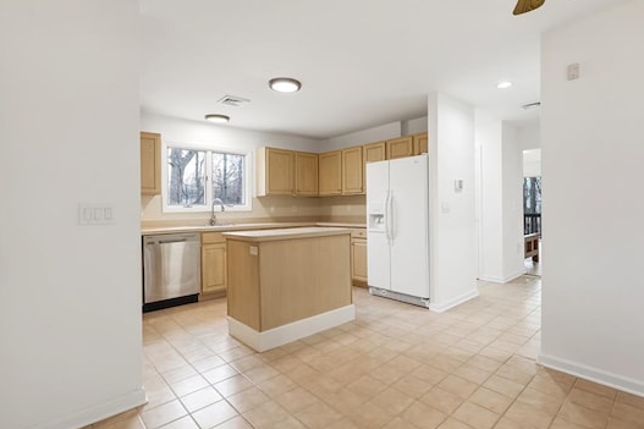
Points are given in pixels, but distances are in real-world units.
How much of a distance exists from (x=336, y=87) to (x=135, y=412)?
10.8 feet

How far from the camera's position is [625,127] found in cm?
204

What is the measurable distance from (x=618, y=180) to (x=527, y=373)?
4.88ft

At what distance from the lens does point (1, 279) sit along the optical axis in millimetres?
1778

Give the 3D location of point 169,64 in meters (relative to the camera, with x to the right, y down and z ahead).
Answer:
(-1.40, -1.39, 3.09)

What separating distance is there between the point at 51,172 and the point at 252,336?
1.88 metres

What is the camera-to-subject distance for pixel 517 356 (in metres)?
2.62

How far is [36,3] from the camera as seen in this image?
184 centimetres

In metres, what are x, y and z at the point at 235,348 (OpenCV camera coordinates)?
(-0.74, 1.16, 2.95)

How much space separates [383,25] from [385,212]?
2.37 meters

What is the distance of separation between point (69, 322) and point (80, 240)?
45 centimetres

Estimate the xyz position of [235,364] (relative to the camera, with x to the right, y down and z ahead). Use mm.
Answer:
(-667, 1166, 2657)

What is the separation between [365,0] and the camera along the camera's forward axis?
2057mm

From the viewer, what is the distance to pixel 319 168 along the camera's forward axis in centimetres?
620

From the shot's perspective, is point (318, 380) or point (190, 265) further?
point (190, 265)

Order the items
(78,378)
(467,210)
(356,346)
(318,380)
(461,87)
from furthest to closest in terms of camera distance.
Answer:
(467,210) > (461,87) > (356,346) > (318,380) > (78,378)

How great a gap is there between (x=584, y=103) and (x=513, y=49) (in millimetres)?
793

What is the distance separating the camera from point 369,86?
3.59 metres

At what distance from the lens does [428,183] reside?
387 cm

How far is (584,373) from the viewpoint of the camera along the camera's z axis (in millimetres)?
2249

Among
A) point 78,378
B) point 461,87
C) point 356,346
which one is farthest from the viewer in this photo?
point 461,87

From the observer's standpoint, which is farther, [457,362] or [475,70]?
[475,70]

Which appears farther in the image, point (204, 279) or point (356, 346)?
point (204, 279)
